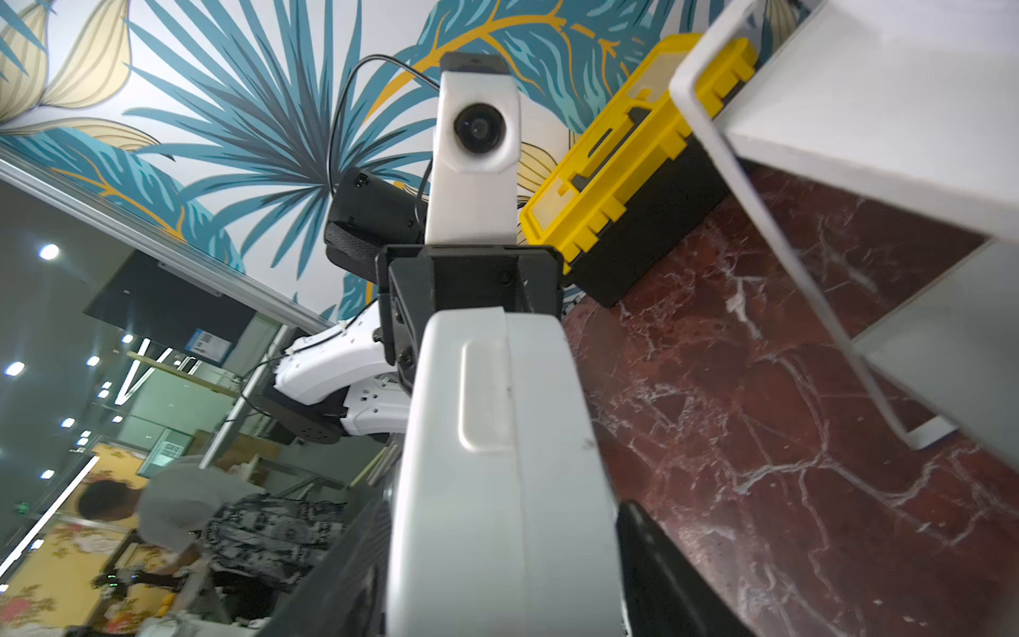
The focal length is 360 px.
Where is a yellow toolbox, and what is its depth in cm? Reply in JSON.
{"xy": [635, 187], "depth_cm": 48.6}
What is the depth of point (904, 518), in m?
0.270
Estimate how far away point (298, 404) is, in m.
0.423
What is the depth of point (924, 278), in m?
0.323
